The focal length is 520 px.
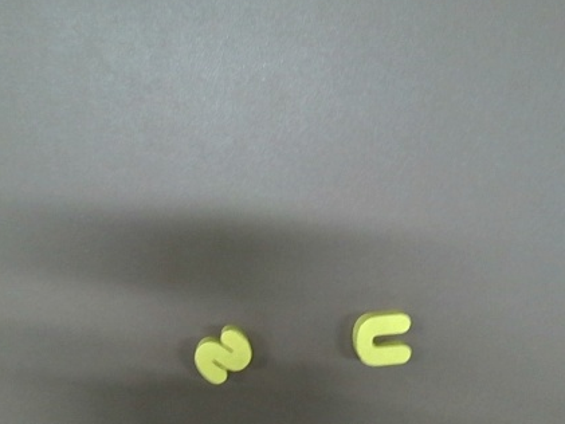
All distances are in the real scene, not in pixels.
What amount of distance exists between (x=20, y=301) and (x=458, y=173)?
0.20m

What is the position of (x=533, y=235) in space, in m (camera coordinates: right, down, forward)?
(0.112, 0.011, 0.243)

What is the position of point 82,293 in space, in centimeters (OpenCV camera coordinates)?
(-8.8, 3.6, 22.1)

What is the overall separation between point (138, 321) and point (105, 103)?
0.10 meters

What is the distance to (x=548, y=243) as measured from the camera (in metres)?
0.24

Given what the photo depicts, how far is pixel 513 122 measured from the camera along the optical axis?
23.6cm

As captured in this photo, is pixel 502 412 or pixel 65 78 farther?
pixel 502 412

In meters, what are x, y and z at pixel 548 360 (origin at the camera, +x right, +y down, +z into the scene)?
(0.124, 0.070, 0.250)

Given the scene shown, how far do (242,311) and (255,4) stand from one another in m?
0.13

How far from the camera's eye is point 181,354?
9.02 inches

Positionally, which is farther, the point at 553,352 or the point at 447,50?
the point at 553,352

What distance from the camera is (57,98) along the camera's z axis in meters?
0.21

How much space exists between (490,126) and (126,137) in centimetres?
15.6

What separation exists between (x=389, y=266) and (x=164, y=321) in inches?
4.08

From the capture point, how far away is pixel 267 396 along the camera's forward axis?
0.24 meters

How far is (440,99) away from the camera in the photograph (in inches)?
9.10

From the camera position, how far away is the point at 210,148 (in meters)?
0.22

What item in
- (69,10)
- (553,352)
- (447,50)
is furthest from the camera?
(553,352)

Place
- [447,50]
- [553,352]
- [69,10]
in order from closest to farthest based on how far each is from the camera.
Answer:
[69,10]
[447,50]
[553,352]

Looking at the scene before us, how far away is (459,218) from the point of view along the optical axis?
0.780ft

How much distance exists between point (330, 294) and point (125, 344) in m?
0.10

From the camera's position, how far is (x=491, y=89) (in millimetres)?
233
